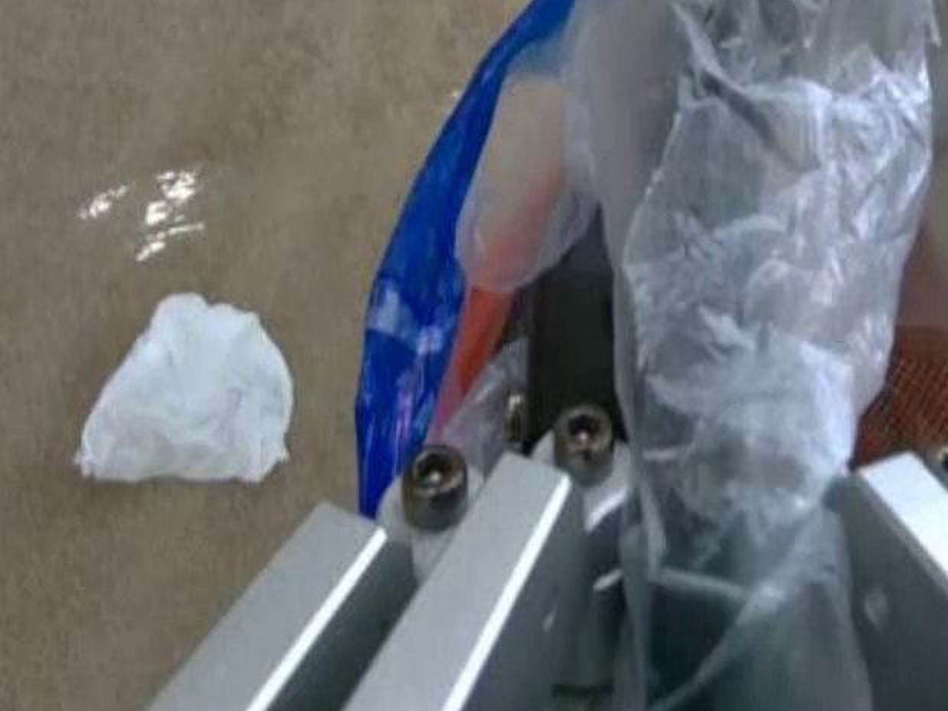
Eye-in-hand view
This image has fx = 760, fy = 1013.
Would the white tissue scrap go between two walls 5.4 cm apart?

no

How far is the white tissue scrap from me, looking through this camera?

43.2 cm

